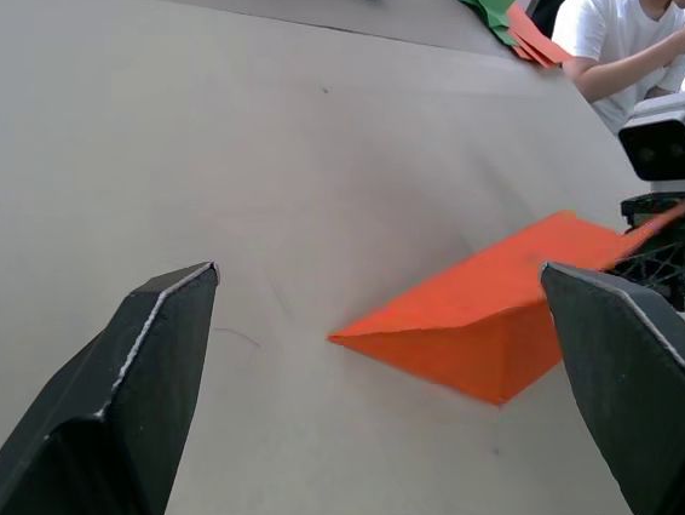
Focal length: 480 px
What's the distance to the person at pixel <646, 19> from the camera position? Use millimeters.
About 969 millimeters.
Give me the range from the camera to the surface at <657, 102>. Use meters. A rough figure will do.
About 0.27 meters.
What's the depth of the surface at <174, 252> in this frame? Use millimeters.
About 187 millimeters.
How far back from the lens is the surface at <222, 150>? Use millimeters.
About 231 millimeters.
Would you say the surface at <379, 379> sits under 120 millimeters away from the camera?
Nope.
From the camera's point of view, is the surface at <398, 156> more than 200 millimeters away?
Yep.
